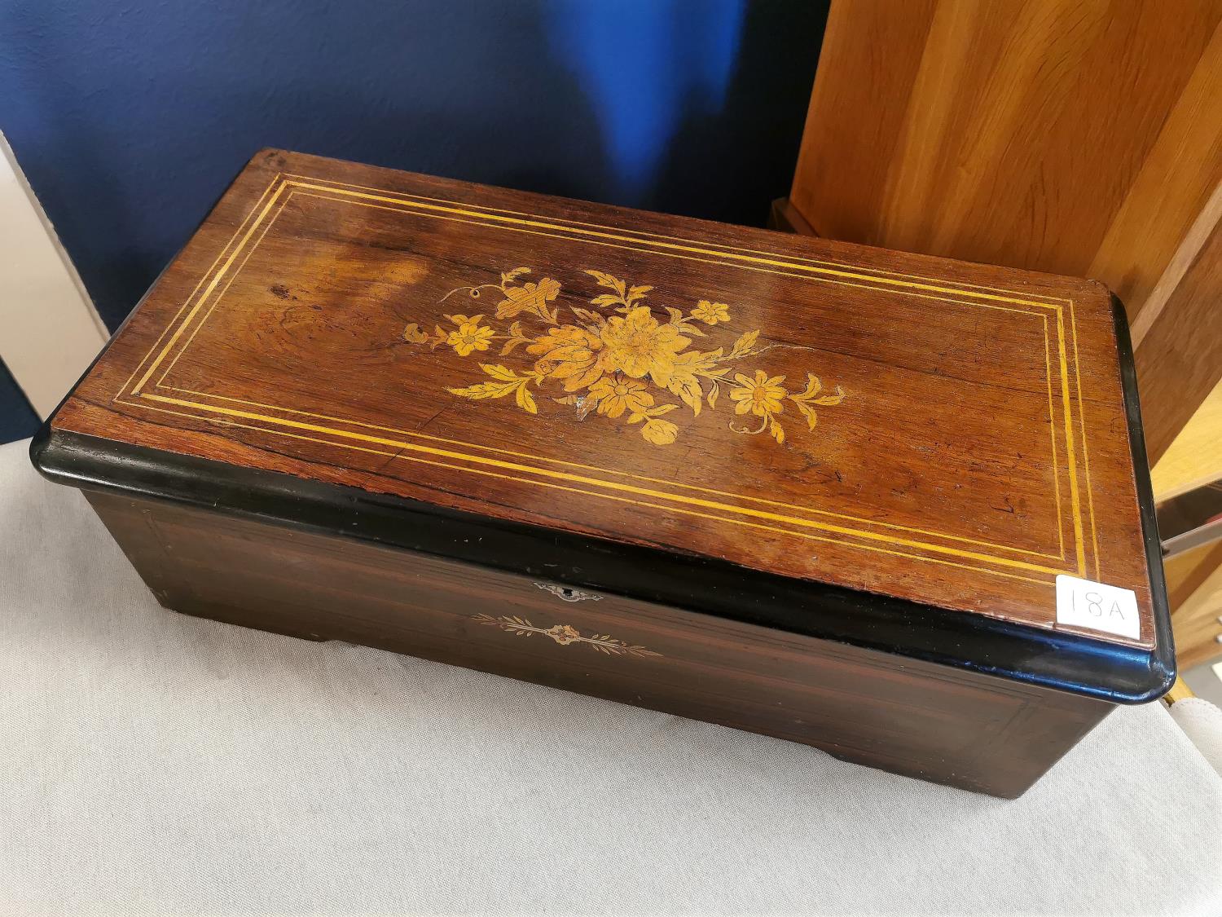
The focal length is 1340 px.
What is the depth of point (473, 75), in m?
0.843
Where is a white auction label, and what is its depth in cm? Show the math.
Position in the image: (1097, 606)
Opposite edges: (1057, 592), (1140, 621)
Size in the image = √((1140 − 1057)² + (621 − 592)²) = 88 px
Real size ≈ 3.8 cm
Distance = focal length × real size / size in the image = 1340 × 3.8 / 88 = 57.9 cm
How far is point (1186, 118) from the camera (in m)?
0.611
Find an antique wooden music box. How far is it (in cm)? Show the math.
Position in the image: (639, 467)
Opposite edges: (100, 364), (1161, 570)
Size in the image = √((1161 − 100)² + (570 − 364)²) = 1081 px
Real size ≈ 51.5 cm
Distance = focal length × real size / size in the image = 1340 × 51.5 / 1081 = 63.8 cm
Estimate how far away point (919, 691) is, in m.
0.605
